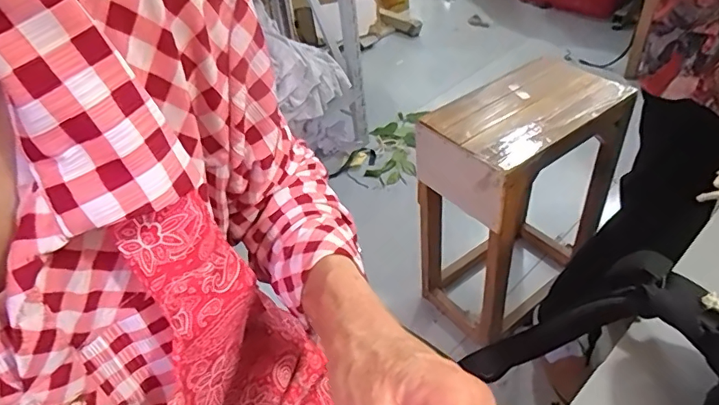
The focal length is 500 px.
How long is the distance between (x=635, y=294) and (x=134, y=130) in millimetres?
334

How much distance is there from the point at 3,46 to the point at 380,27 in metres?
2.561

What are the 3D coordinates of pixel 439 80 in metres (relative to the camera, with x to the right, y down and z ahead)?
(0.403, -0.613, 2.524)

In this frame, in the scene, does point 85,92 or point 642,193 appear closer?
point 85,92

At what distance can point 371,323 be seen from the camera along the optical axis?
0.792ft

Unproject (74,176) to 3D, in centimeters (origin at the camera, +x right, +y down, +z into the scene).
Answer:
(-10.6, -1.0, 18.7)

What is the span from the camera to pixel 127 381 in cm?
28.0

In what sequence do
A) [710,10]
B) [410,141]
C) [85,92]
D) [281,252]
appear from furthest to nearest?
[410,141], [710,10], [281,252], [85,92]

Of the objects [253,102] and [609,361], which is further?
[609,361]

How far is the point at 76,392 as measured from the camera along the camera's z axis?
0.249 metres

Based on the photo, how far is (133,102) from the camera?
0.629ft

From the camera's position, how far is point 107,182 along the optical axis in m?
0.192

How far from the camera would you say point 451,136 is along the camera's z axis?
0.960 m

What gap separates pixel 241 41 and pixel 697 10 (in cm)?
61.2

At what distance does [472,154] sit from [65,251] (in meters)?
0.775

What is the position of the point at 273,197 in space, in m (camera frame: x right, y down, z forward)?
(-0.059, -0.003, 0.343)

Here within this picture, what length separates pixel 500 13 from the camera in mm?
2567

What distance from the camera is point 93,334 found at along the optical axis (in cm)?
24.6

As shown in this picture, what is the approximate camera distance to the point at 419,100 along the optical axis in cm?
259.0

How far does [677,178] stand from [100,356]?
835 millimetres

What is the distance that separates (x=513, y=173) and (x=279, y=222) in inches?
24.51

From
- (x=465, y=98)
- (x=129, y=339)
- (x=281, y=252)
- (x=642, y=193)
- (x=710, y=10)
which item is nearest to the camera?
(x=129, y=339)

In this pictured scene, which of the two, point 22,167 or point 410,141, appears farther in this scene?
point 410,141
